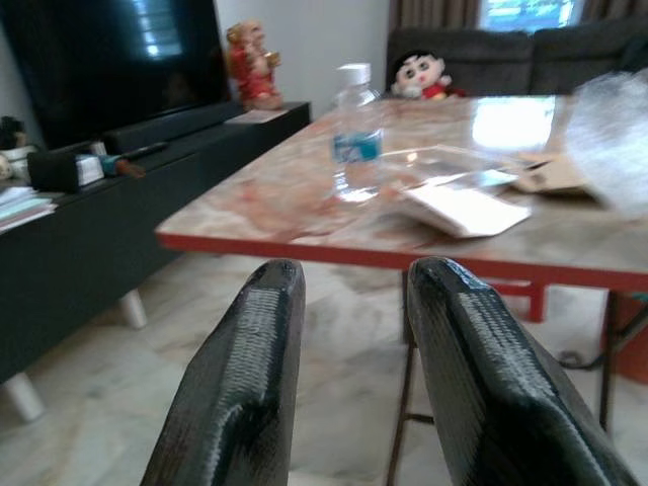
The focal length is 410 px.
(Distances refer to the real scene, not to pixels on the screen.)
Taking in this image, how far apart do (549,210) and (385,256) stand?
0.571ft

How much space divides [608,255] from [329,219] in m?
0.239

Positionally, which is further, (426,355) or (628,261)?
(628,261)

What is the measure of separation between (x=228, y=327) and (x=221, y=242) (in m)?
0.343

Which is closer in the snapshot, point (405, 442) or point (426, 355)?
point (426, 355)

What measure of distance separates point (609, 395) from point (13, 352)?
125.3 cm

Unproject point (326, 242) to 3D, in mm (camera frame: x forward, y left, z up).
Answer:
(369, 3, -2)

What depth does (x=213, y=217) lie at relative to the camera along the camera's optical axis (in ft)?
1.446

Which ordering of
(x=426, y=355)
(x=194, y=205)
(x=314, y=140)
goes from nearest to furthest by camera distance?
(x=426, y=355), (x=194, y=205), (x=314, y=140)

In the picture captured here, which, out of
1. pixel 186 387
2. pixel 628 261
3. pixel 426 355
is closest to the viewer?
pixel 186 387

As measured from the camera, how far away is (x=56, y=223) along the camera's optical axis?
964 mm

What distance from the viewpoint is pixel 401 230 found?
379 mm

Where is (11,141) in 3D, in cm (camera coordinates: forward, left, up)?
(121.5, 96.1, 30.0)

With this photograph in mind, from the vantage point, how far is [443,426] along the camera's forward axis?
77mm

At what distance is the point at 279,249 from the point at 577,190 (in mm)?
307

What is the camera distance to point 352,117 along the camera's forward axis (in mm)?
423

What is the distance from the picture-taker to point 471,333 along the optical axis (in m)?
0.064

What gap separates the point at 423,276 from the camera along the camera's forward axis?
0.088 metres

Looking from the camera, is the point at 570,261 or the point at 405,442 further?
the point at 405,442

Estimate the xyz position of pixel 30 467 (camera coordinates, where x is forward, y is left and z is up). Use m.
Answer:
(0.972, 0.722, -0.548)

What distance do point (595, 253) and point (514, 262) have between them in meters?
0.062

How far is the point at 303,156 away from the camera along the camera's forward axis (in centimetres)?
65.1

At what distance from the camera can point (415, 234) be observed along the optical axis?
0.371 metres
